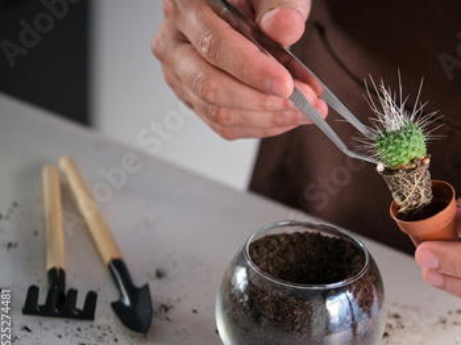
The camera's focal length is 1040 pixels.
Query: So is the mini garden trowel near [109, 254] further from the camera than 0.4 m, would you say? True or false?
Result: True
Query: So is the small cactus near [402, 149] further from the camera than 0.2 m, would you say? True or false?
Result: True
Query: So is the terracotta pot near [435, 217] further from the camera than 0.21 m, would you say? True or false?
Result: True
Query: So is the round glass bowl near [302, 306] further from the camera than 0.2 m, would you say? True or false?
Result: True
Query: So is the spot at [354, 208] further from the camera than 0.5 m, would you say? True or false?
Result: True
